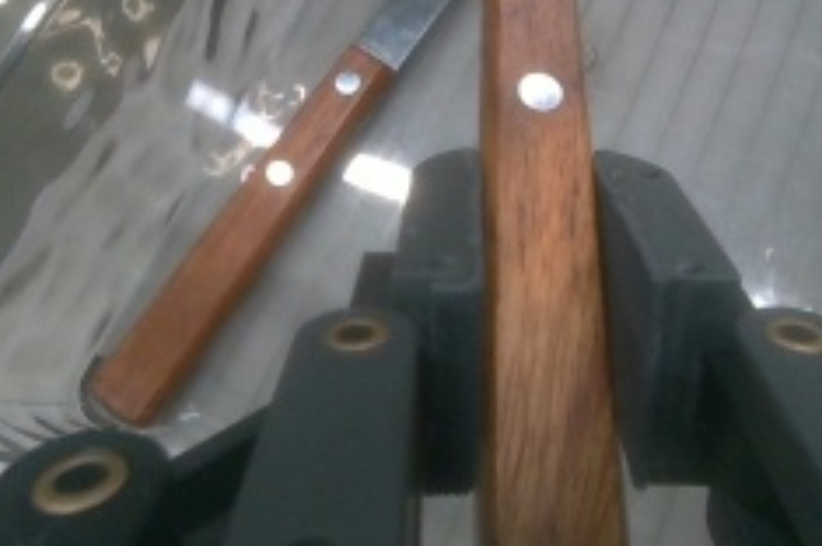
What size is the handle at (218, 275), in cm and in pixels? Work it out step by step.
Actual size ≈ 9.8 cm
Endpoints: (112, 413), (381, 64)
Size in pixels = √((381 − 112)² + (413 − 64)²) = 441 px
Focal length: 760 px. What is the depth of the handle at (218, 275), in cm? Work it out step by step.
Depth = focal length × actual size ÷ size in pixels = 760 × 9.8 ÷ 441 = 16.9 cm
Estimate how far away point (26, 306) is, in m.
0.143
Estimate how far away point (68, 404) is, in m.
0.166
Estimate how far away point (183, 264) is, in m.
0.171
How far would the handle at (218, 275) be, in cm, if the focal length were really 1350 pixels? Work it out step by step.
Depth = focal length × actual size ÷ size in pixels = 1350 × 9.8 ÷ 441 = 30.0 cm
